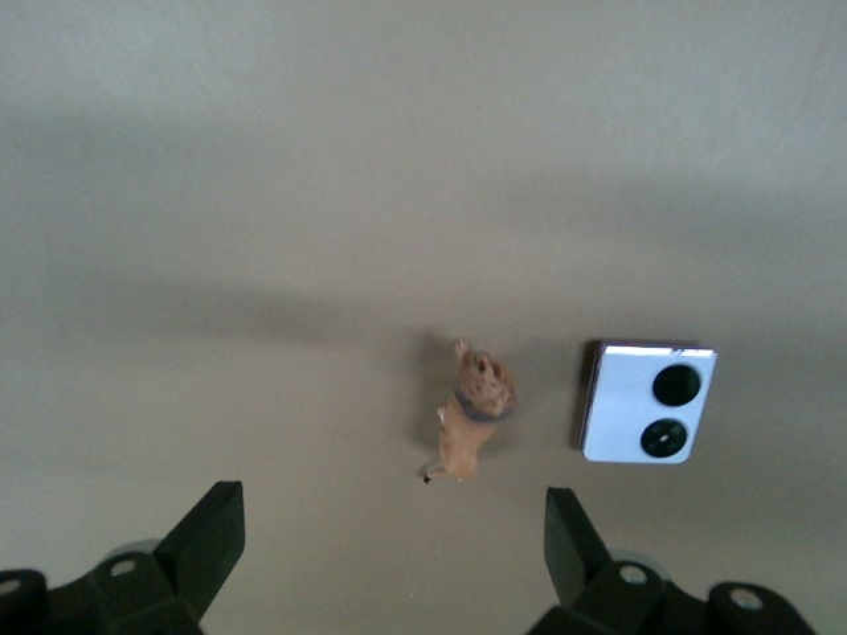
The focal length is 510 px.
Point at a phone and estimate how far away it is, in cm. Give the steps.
Pixel: (649, 404)
Opposite edges: (588, 394), (701, 414)
Size in pixels = √((701 - 588)² + (414 - 394)²) = 115 px
Actual size ≈ 7.4 cm
Distance = focal length · actual size / size in pixels = 510 · 7.4 / 115 = 32.8 cm
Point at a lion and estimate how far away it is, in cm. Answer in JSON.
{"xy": [475, 417], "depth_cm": 27.2}
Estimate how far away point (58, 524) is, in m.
0.388
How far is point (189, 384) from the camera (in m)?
0.343
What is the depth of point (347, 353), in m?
0.334
